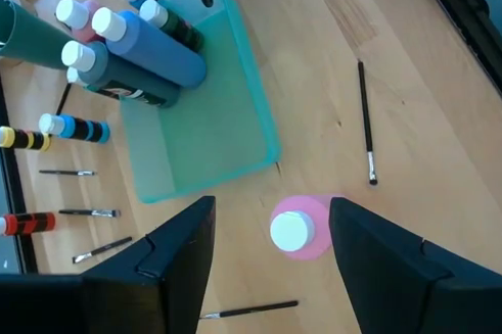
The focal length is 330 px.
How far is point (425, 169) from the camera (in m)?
0.34
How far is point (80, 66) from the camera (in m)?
0.35
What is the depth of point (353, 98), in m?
0.38
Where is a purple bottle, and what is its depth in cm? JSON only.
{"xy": [139, 43], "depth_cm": 35.5}
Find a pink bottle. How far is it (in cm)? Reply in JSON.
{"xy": [76, 12], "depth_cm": 35.9}
